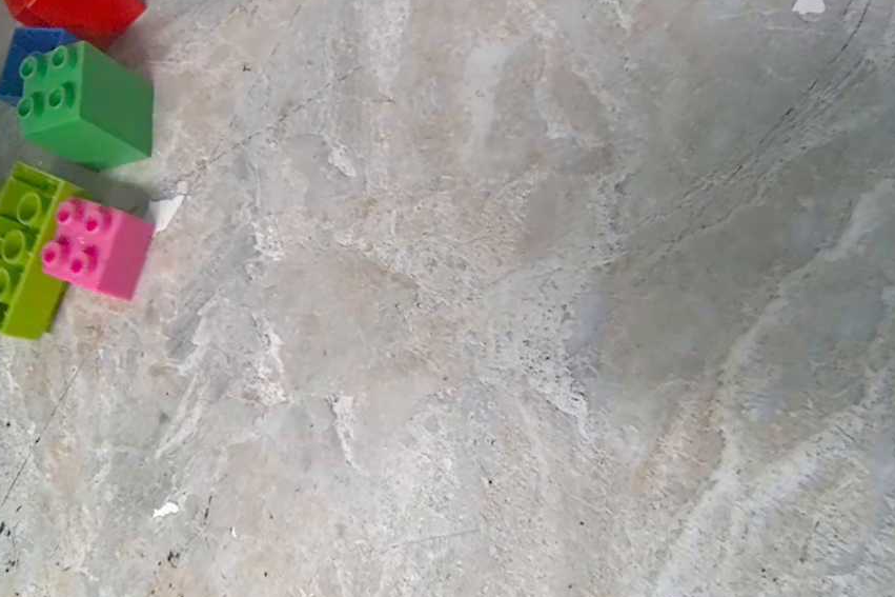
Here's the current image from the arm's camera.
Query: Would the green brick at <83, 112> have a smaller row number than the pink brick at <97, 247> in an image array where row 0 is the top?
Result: Yes.
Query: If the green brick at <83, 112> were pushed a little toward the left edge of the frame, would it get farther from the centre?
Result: Yes.
